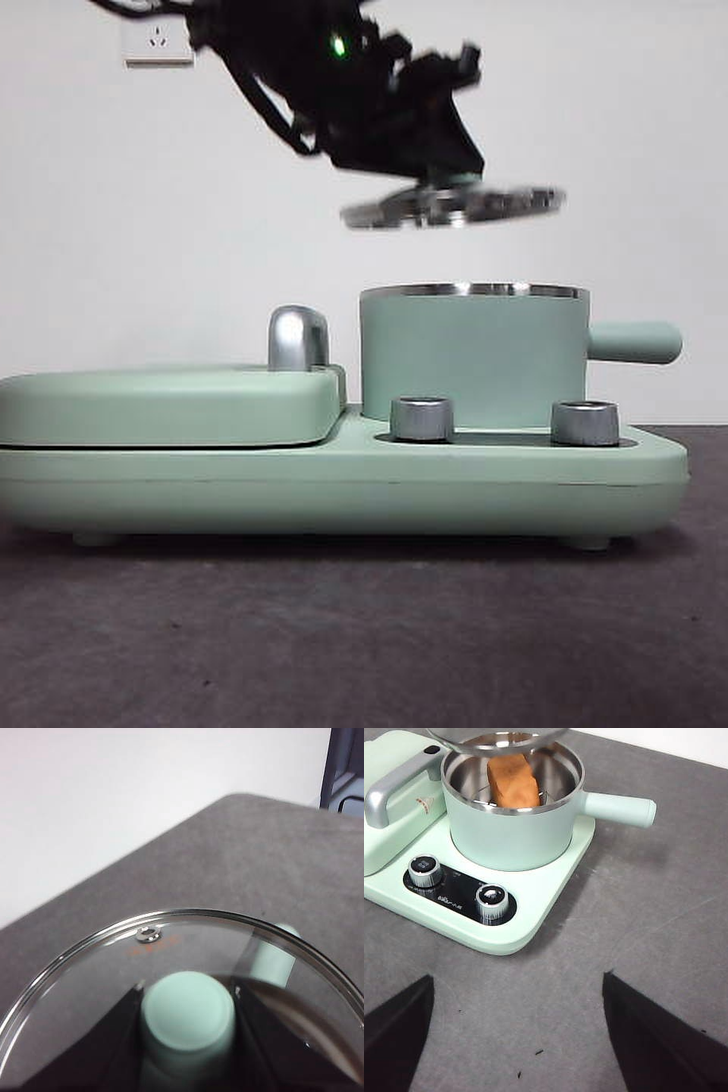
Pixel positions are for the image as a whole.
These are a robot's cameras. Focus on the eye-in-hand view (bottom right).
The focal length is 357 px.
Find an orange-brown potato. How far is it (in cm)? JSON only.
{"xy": [512, 781], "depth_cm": 38.6}
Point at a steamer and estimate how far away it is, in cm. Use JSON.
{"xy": [518, 822], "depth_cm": 35.5}
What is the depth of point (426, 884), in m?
0.38
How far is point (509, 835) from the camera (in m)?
0.37
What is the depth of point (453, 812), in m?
0.39
